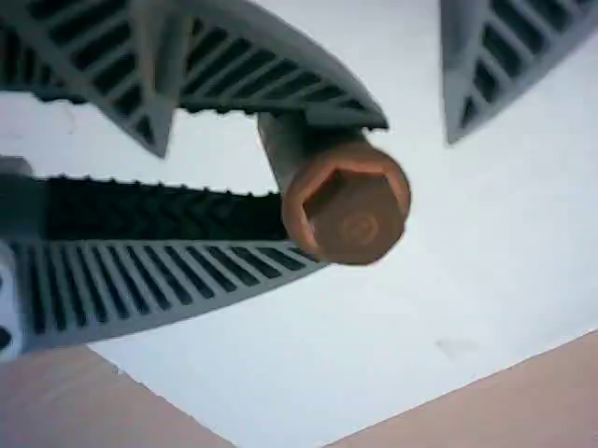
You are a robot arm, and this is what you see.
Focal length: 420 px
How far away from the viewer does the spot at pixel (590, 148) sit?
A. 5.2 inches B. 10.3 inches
B
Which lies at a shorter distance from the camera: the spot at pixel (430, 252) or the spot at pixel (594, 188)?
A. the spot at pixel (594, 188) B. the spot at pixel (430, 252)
A
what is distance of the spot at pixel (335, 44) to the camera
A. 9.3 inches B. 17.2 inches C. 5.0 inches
A
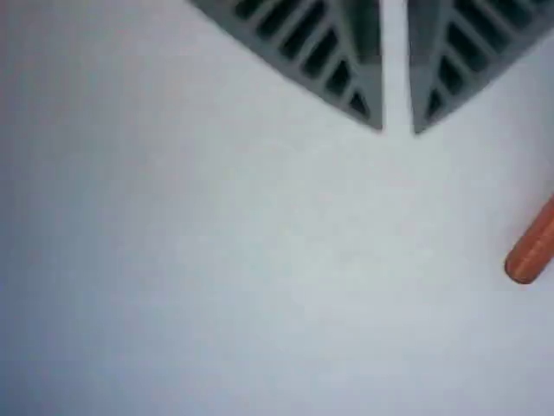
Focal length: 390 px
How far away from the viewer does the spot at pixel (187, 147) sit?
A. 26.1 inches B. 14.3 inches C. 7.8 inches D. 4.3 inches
C
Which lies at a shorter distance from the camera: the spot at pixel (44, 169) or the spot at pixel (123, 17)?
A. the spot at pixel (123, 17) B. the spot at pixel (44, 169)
A
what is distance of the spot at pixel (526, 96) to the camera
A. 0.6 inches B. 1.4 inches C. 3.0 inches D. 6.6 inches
D
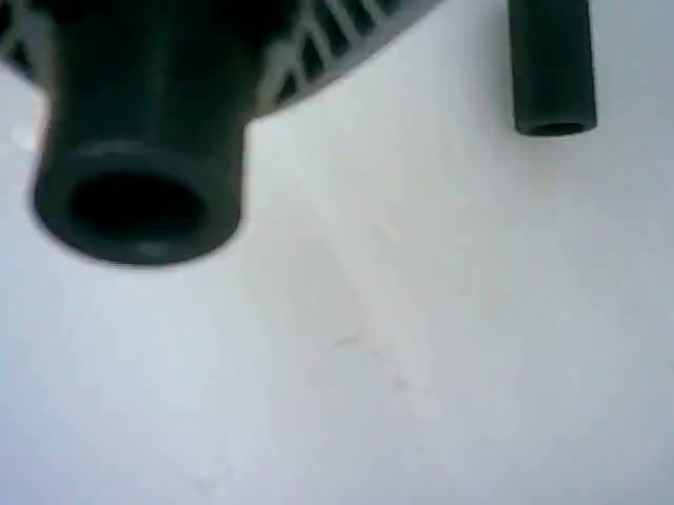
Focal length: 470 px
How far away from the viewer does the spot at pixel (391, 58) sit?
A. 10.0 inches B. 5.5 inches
A
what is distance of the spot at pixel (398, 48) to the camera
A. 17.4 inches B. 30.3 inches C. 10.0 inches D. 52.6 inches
C
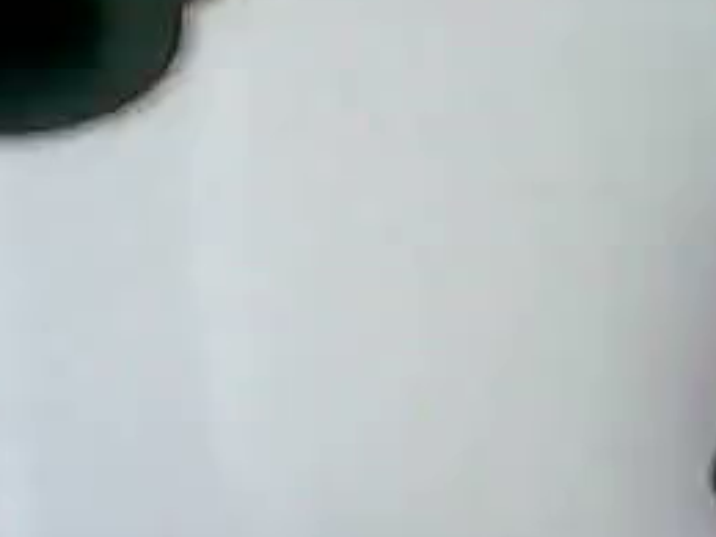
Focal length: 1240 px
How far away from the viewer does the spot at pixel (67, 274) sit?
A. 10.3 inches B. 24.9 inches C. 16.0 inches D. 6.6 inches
A
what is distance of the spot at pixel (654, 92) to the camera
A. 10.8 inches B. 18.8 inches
A
